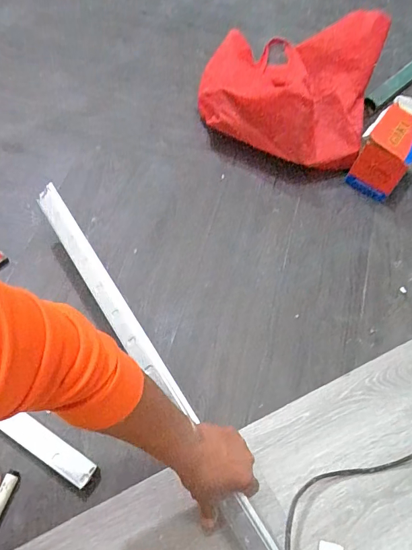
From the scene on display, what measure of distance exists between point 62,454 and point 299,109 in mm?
702

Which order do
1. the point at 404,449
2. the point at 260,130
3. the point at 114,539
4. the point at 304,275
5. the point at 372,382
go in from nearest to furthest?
the point at 114,539
the point at 404,449
the point at 372,382
the point at 304,275
the point at 260,130

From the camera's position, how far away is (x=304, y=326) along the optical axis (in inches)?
28.98

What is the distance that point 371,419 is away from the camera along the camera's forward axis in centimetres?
66.7

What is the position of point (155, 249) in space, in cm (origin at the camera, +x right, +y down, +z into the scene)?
(-9.3, -4.3, 78.9)

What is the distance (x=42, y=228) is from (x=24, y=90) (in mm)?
389

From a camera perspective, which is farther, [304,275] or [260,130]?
[260,130]

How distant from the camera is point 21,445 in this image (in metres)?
0.56

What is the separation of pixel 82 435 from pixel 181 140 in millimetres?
630

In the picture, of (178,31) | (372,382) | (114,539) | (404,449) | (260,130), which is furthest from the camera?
(178,31)

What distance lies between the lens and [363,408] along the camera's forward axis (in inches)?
26.62

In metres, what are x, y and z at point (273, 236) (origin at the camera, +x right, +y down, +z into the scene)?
(0.126, -0.067, 0.828)

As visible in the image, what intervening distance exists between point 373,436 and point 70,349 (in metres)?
0.53

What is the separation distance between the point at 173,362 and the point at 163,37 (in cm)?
84.7

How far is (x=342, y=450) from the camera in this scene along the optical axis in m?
0.63

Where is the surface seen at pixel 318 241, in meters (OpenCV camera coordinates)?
(0.210, -0.058, 0.837)

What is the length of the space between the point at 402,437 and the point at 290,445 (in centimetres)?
17.5

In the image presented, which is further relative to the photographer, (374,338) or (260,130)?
(260,130)

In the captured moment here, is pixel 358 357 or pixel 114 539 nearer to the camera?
pixel 114 539

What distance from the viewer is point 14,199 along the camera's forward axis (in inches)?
31.92

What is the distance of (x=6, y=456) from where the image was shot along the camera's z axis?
56.1 cm

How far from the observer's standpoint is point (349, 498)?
0.60 m

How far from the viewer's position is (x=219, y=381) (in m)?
0.67
